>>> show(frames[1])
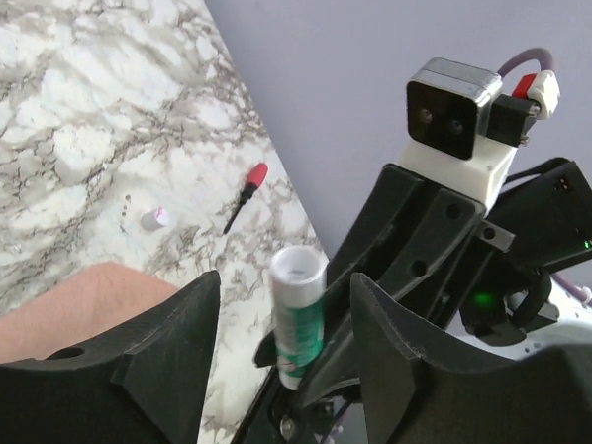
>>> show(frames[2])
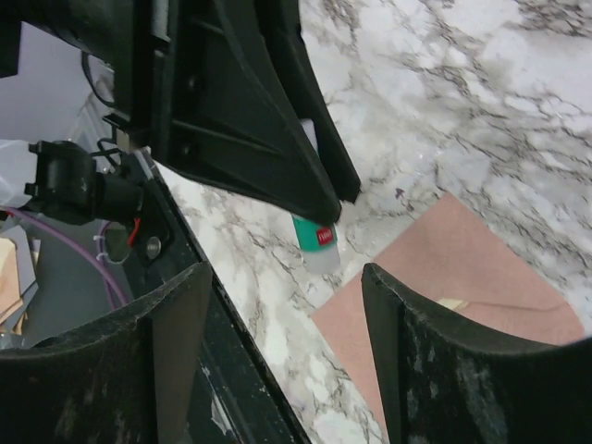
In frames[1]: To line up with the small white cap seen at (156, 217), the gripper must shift left.
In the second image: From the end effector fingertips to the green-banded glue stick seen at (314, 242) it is 2.9 cm.
